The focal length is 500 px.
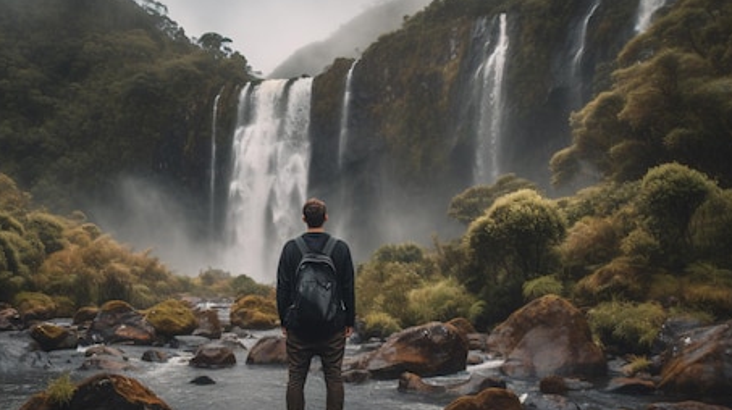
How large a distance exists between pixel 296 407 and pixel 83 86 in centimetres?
7716

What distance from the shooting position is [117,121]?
2583 inches

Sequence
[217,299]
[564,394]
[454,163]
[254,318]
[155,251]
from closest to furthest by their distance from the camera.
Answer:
[564,394], [254,318], [217,299], [454,163], [155,251]

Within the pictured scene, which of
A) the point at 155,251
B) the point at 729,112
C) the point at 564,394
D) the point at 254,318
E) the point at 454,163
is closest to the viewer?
the point at 564,394

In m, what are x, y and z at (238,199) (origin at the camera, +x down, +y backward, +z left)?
(-0.61, -53.67, 13.96)

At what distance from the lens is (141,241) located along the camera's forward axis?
6157 cm

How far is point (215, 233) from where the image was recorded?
57.6m

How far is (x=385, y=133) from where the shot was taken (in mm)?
52064

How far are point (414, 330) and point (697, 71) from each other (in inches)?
544

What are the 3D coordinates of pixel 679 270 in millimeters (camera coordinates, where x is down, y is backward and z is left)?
(1743, -14113, -8176)

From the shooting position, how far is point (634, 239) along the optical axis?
15.1 metres

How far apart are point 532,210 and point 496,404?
1190 centimetres

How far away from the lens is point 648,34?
22316 millimetres

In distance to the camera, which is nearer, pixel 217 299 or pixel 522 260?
pixel 522 260

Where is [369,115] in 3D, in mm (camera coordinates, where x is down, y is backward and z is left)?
(-9334, -53289, -161)

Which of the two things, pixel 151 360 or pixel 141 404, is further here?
pixel 151 360

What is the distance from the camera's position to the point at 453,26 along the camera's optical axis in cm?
5047

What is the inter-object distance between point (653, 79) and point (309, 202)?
694 inches

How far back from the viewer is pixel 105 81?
69.3m

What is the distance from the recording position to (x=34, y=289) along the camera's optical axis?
74.7 feet

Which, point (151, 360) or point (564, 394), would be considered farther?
point (151, 360)

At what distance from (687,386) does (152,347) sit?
559 inches

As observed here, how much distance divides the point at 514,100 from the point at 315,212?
3957 centimetres
